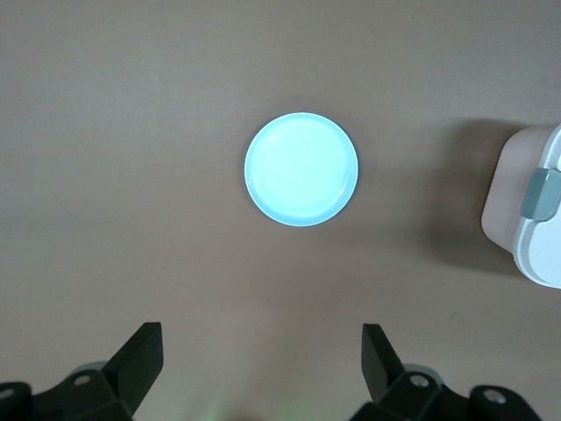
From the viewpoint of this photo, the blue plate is 563 mm away.
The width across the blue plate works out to 184 mm.
